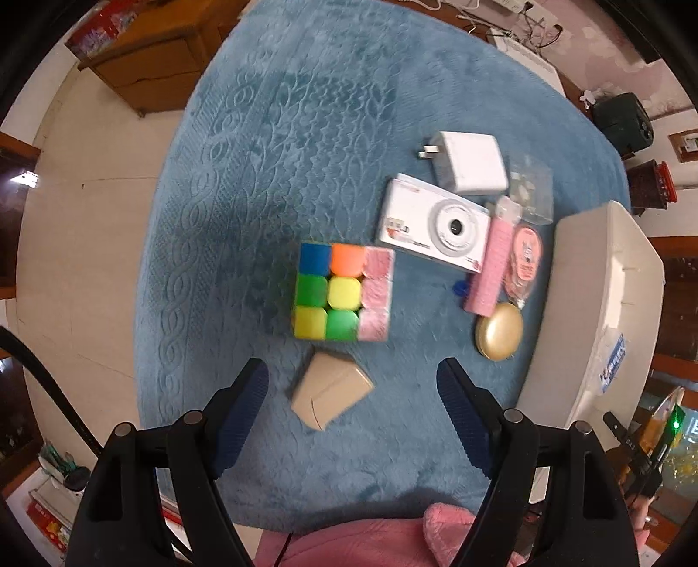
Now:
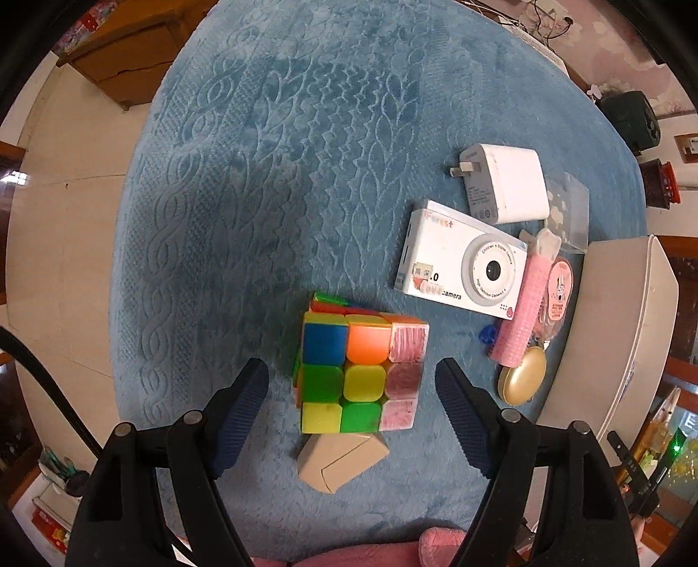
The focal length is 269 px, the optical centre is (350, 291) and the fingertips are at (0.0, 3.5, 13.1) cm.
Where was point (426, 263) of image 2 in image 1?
[398, 218]
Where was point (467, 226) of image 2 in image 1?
[431, 192]
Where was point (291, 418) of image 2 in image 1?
[288, 352]
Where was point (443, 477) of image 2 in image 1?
[431, 436]
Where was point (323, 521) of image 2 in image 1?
[315, 479]
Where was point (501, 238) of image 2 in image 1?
[462, 203]
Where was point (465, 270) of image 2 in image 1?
[431, 225]
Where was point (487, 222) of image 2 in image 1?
[451, 190]
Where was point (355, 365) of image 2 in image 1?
[336, 277]
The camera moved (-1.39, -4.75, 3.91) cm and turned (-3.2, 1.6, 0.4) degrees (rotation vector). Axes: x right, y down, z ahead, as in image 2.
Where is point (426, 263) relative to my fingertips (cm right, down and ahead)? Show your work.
In image 1: (398, 218)
Lens distortion: small
Without the rotation = (398, 218) rotated by (3.2, -1.6, -0.4) degrees = (390, 202)
Disparity in y = 202 - 263 = -61 px
Pixels from centre = 202 - 291 = -89 px
Depth = (focal length * move down - pixels from centre * move ahead) / disparity = (269 * (-4.75) - (-89) * 3.91) / (-61) = (-1277.75 - (-347.99)) / (-61) = -929.76 / (-61) = 15.2 cm
Right of the camera: about 4.5 cm
Down from the camera: about -1.6 cm
Offset = (right, down, depth) - fingertips = (4.5, -1.6, 15.2) - (0.0, 3.5, 13.1) = (4.5, -5.1, 2.1) cm
Would the fingertips close on that exact spot? no
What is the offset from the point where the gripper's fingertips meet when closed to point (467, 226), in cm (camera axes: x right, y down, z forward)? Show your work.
In image 1: (431, 192)
Lens distortion: too large to triangulate
Depth by eye: about 14.7 cm
Right of the camera: about 7.0 cm
Down from the camera: about -3.9 cm
Offset = (right, down, depth) - fingertips = (7.0, -3.9, 14.7) - (0.0, 3.5, 13.1) = (7.0, -7.4, 1.6) cm
Would the fingertips close on that exact spot? no
